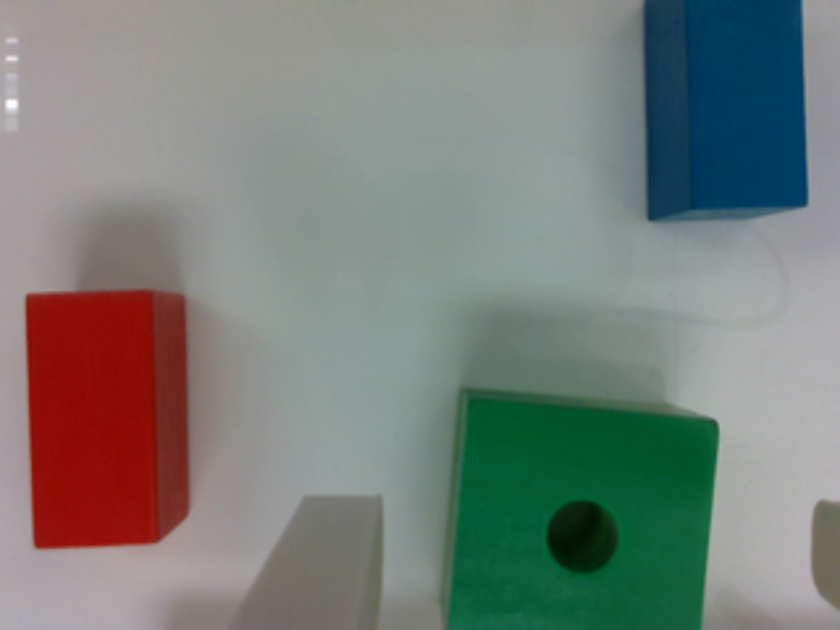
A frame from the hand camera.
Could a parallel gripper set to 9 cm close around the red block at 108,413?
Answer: yes
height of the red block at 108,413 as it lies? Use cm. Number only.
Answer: 3.0
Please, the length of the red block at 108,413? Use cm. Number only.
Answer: 5.8
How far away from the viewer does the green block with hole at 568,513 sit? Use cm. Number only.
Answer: 21.4
